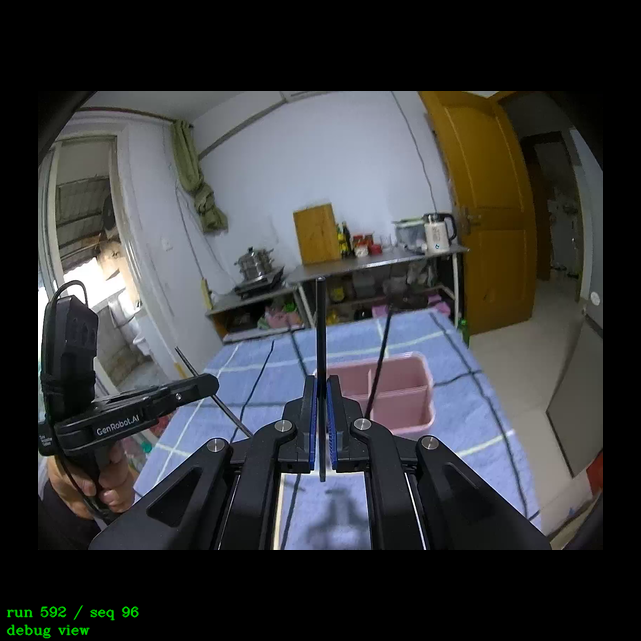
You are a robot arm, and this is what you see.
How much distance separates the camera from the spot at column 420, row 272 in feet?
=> 5
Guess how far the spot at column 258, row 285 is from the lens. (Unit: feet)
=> 4
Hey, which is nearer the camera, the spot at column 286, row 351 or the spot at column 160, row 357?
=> spot at column 286, row 351
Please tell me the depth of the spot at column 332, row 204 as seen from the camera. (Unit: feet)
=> 5
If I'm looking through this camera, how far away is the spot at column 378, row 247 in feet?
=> 5
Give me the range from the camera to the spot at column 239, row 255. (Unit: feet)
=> 6
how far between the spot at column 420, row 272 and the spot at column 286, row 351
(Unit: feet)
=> 4
